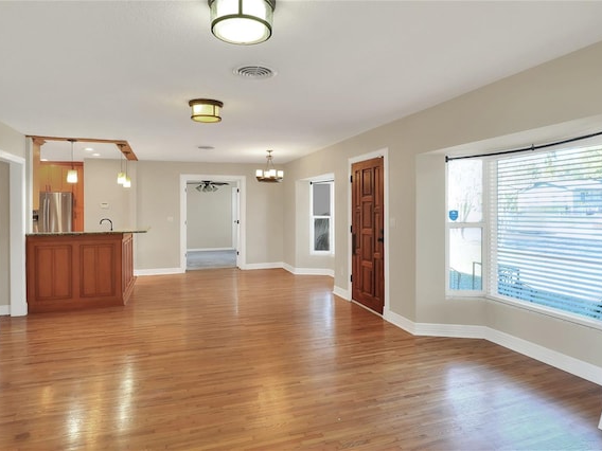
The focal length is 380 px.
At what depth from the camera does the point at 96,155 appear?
739 centimetres

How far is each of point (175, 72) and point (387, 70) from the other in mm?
1652

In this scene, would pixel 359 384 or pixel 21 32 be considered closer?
pixel 21 32

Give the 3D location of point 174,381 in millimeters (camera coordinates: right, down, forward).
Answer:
(-1035, 1277, 3049)

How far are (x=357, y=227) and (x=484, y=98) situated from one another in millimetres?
2697

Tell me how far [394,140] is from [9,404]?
450cm

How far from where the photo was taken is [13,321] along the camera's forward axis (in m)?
4.75

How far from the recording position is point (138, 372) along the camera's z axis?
322 cm

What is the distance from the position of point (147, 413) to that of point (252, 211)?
21.6 feet

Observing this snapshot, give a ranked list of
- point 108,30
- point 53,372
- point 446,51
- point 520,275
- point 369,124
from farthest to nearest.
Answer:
point 369,124 → point 520,275 → point 53,372 → point 446,51 → point 108,30

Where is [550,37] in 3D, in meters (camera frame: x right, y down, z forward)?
(1.60, -1.21, 2.46)

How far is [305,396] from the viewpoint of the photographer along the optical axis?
2.82 meters

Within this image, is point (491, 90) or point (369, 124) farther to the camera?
point (369, 124)

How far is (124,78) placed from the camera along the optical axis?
3032 mm

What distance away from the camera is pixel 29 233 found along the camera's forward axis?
16.8ft

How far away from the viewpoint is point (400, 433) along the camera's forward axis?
237 centimetres

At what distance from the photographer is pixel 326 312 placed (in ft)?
17.0

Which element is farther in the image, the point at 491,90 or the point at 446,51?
the point at 491,90

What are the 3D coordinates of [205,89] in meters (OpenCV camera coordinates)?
(-0.86, -1.21, 3.33)

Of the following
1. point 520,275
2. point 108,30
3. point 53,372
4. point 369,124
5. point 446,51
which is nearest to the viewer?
point 108,30

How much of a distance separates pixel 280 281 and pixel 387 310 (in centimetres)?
299

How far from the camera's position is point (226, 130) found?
5085 mm

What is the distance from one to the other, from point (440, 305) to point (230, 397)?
2622 mm
